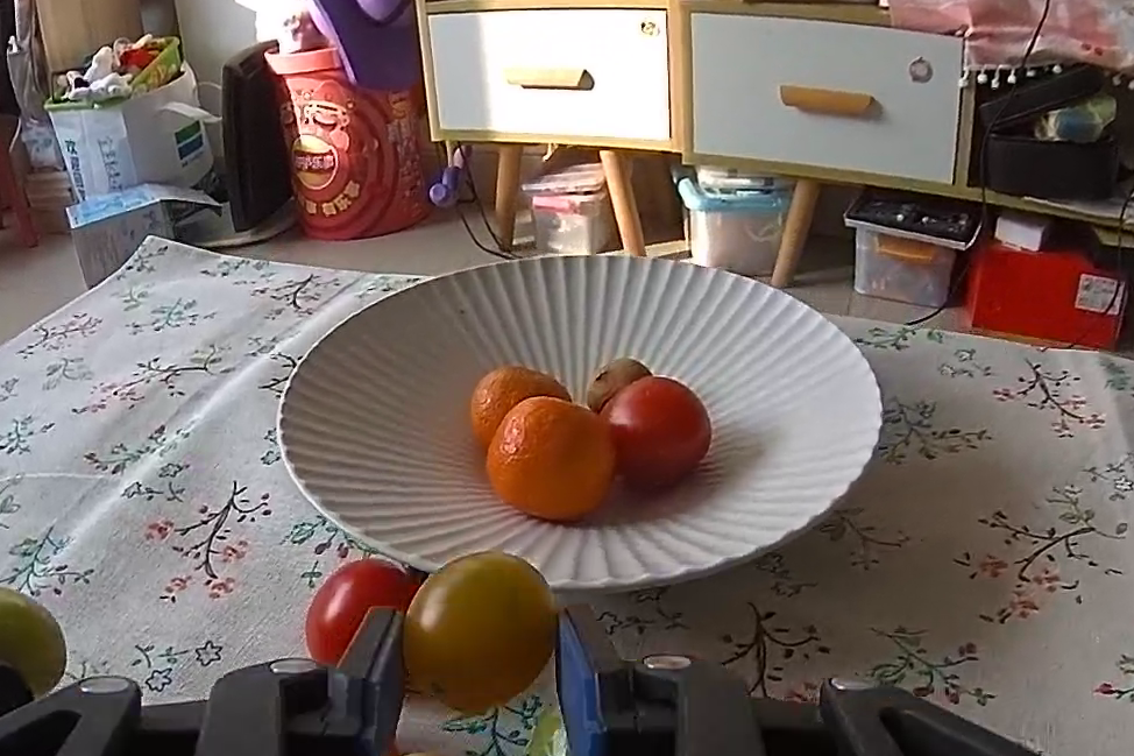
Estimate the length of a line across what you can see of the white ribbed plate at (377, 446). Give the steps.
Physical size ≈ 19.6 cm
Opposite edges: (278, 430), (879, 417)
Size in pixels = √((879 − 278)² + (430 − 417)²) = 601 px
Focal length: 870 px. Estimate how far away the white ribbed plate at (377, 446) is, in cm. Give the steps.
Depth = focal length × physical size / size in pixels = 870 × 19.6 / 601 = 28.4 cm
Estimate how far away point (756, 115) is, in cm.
102.9
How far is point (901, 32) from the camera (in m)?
0.879
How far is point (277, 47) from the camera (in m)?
1.407
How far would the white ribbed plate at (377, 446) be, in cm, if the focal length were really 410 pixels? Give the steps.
Depth = focal length × physical size / size in pixels = 410 × 19.6 / 601 = 13.4 cm
